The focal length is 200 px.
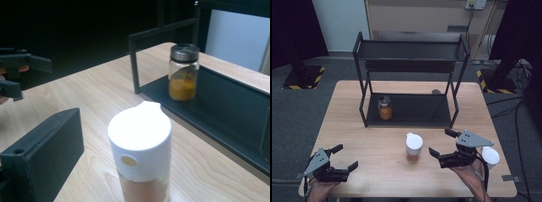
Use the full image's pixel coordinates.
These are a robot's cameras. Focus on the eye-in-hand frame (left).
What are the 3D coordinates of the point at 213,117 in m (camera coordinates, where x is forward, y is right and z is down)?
(0.388, 0.161, 0.034)

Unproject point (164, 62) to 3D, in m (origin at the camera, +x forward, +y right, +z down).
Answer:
(0.663, 0.103, -0.130)

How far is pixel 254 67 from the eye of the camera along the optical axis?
5.324 feet

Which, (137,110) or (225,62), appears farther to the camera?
(225,62)

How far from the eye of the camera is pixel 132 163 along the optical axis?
0.21 meters

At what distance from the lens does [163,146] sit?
0.668 feet

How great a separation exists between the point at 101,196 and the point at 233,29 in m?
1.80

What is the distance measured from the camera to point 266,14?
0.33 metres

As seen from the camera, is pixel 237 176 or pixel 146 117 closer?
pixel 146 117

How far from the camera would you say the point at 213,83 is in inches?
19.54

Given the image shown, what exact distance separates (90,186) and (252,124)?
31.1cm

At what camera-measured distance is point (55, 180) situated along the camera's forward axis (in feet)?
0.25

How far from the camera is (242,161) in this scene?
306 millimetres

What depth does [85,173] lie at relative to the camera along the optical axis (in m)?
0.33

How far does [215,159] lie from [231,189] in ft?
0.18

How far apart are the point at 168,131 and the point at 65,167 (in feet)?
0.46

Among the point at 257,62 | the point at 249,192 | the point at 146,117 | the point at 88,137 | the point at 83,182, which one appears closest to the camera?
the point at 146,117
